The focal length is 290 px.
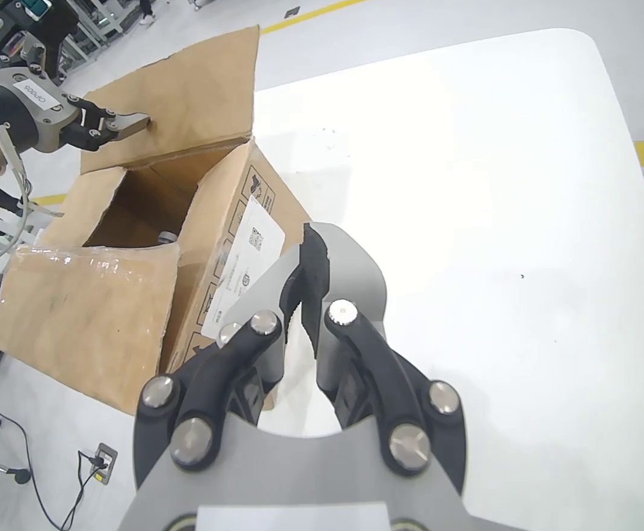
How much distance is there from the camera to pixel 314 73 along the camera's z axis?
1577mm

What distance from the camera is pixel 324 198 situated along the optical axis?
1.325ft

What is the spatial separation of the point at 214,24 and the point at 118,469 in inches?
133.40

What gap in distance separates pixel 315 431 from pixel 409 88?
1.588ft

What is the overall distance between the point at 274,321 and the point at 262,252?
229 millimetres

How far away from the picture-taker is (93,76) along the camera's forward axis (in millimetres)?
3259

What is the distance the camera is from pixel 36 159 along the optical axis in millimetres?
2812

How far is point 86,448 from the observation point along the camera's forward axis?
3.646 ft

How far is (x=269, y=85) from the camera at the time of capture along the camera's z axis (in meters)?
1.683

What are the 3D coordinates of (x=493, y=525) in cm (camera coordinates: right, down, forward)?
(13.0, 19.6, 21.5)

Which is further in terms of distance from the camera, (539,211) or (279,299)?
(539,211)

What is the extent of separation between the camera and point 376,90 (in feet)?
1.490

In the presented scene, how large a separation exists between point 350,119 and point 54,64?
377 millimetres

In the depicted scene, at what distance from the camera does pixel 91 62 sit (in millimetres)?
3592

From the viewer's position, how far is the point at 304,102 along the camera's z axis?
1.669 feet

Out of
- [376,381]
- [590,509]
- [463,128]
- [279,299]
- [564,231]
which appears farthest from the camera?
[463,128]

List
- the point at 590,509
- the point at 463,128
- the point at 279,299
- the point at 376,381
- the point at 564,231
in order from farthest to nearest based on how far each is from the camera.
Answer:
1. the point at 463,128
2. the point at 564,231
3. the point at 590,509
4. the point at 279,299
5. the point at 376,381

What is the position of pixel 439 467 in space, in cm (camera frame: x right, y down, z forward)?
(2.3, 4.0, 5.8)

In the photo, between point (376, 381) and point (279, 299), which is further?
point (279, 299)

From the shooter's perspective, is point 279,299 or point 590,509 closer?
point 279,299

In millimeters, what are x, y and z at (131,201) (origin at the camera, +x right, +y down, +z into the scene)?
(-277, -92, 392)

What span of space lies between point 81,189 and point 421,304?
1.461ft

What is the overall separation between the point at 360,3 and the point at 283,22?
2.030 feet
